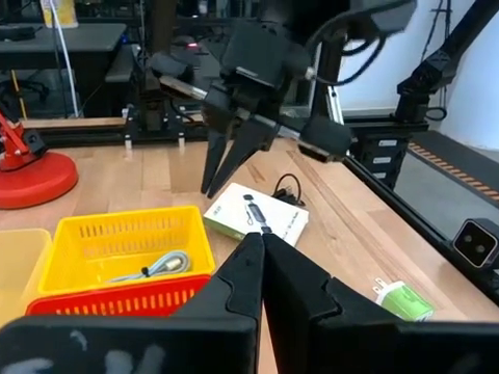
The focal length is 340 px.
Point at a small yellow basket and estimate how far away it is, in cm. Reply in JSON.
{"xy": [107, 244], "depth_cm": 39.0}
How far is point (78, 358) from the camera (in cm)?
3.7
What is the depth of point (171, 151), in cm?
67.3
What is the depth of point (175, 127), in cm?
71.3
